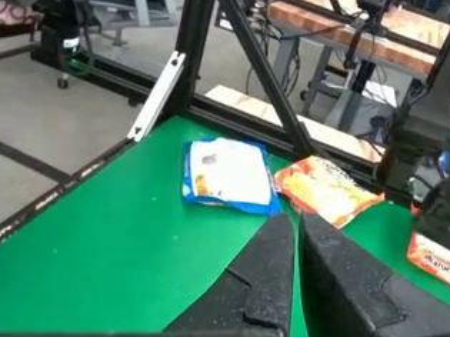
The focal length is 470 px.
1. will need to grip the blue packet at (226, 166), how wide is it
around 4.6 inches
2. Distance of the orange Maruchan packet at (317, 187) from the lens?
around 24.2 inches
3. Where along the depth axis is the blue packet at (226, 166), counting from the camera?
around 24.0 inches
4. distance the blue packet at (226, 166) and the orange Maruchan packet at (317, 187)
around 4.9 inches
